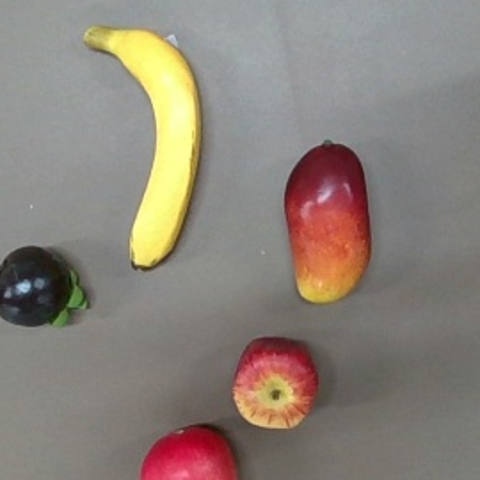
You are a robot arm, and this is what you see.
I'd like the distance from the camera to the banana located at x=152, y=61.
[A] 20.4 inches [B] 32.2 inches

A

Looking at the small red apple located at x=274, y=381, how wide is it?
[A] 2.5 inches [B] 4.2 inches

A

